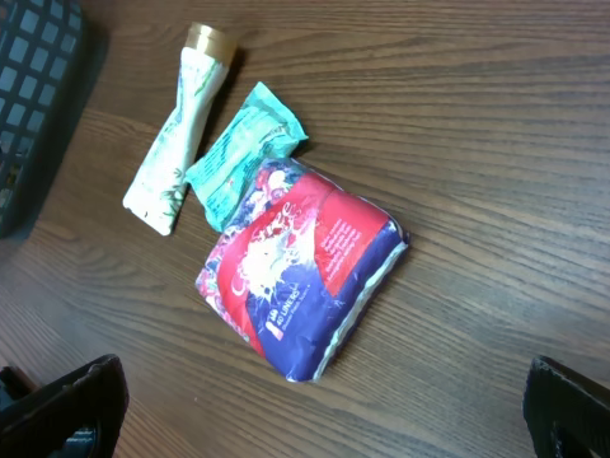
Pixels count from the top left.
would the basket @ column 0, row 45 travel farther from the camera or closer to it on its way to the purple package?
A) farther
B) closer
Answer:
B)
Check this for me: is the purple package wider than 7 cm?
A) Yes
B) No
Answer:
A)
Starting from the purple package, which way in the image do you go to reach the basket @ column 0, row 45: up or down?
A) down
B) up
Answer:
B)
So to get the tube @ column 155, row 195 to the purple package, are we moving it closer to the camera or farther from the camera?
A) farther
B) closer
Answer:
B)
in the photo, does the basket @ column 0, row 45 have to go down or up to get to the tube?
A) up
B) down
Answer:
B)
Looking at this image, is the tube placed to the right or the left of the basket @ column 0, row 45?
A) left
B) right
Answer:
B)
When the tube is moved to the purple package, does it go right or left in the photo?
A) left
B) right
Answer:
B)
